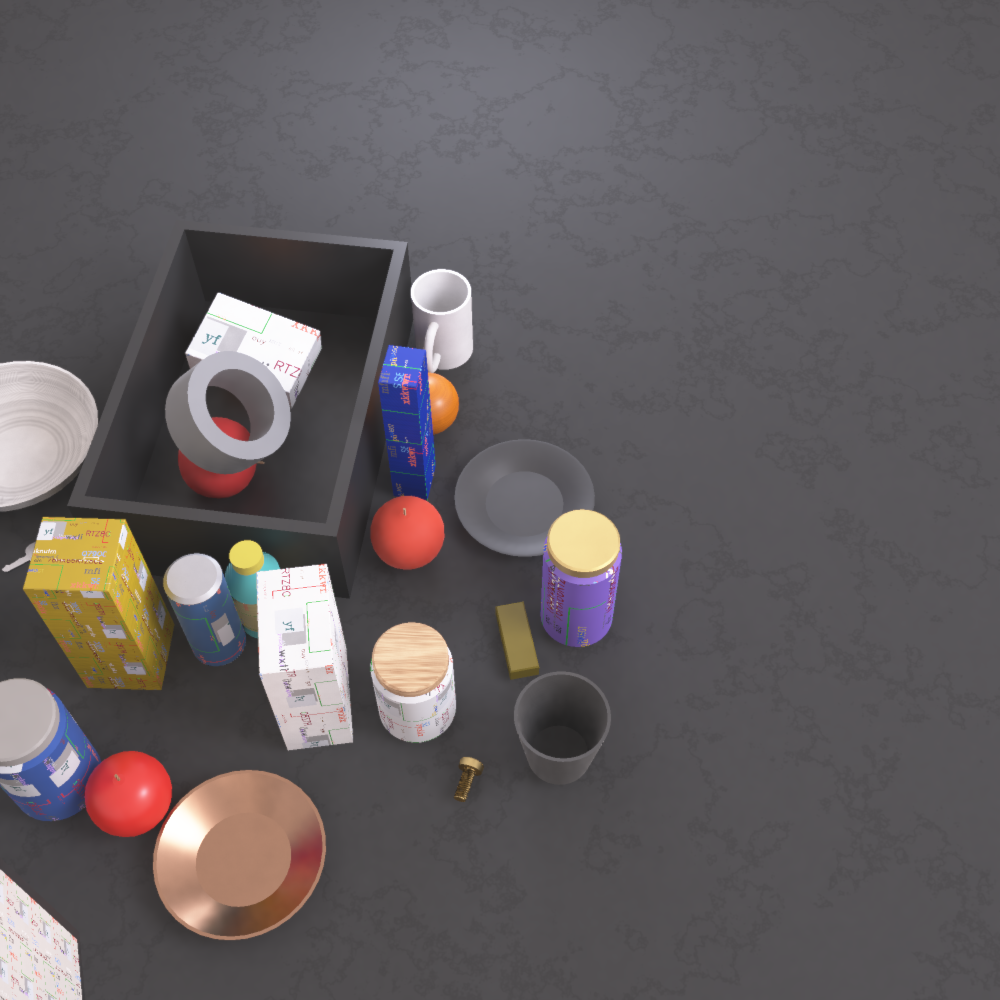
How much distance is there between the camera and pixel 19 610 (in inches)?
50.69

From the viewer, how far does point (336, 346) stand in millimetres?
1469

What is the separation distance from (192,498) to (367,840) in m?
0.42

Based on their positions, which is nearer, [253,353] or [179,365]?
[253,353]

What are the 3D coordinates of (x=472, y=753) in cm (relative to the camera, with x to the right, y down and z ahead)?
(-2.6, 23.8, 120.2)

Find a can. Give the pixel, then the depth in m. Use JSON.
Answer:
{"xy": [205, 609], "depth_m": 1.156}

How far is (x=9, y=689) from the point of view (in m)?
1.08

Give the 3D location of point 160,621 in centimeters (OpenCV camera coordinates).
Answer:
(-32.6, 11.6, 122.8)

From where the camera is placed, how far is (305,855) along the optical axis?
44.80 inches

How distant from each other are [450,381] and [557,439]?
0.14 metres

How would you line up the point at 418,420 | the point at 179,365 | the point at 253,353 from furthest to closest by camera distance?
the point at 179,365, the point at 253,353, the point at 418,420

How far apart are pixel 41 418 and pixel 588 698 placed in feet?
2.27

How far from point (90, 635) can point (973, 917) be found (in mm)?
816

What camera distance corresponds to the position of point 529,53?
1.76m

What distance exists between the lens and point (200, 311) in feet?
4.90

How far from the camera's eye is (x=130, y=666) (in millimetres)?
1196

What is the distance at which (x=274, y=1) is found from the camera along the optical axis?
1.82 meters

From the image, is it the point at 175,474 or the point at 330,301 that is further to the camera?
the point at 330,301
